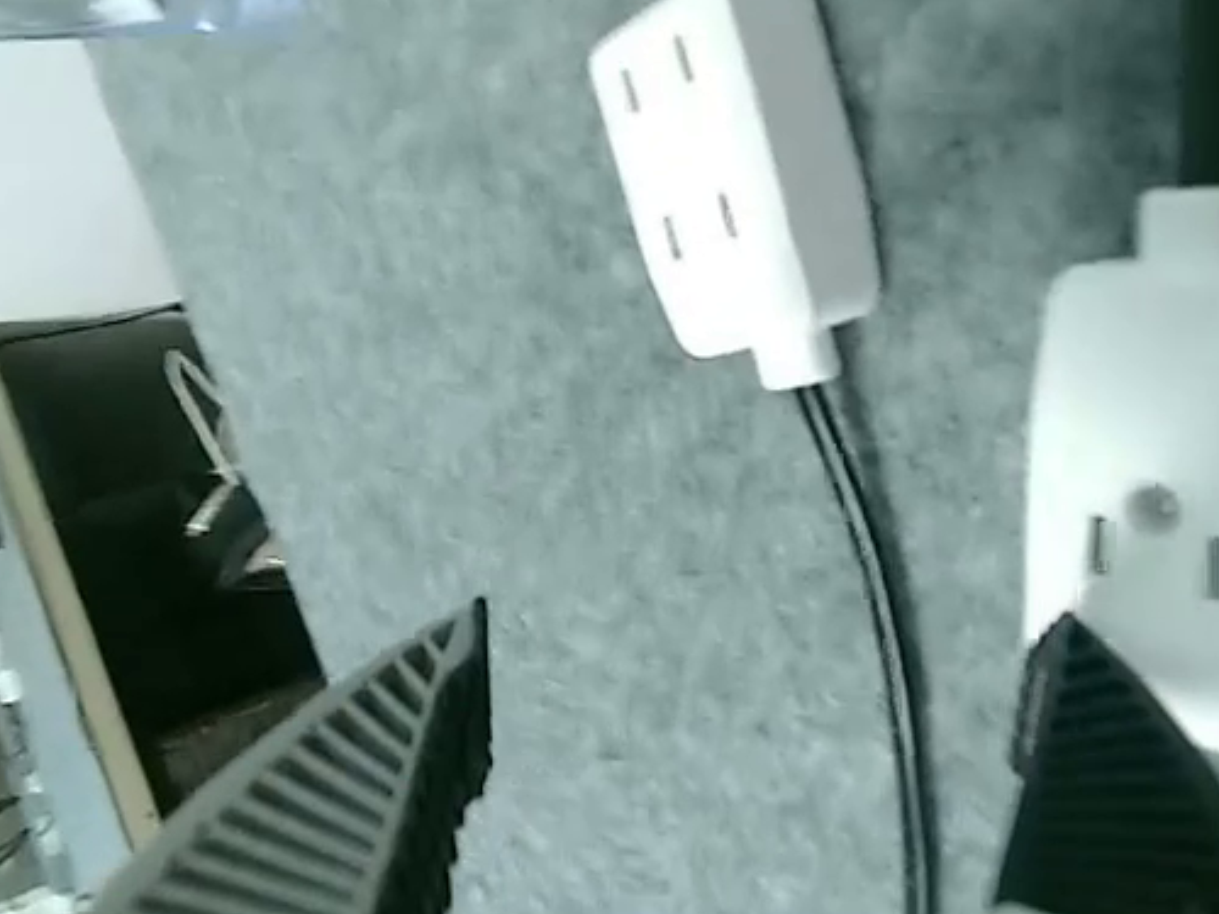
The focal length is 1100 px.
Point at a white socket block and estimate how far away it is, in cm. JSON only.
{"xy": [732, 162], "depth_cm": 15.0}
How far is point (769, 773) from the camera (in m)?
0.212
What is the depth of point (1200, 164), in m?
0.115
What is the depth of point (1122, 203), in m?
0.127
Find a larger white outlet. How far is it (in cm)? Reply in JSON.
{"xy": [1195, 493], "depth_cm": 11.9}
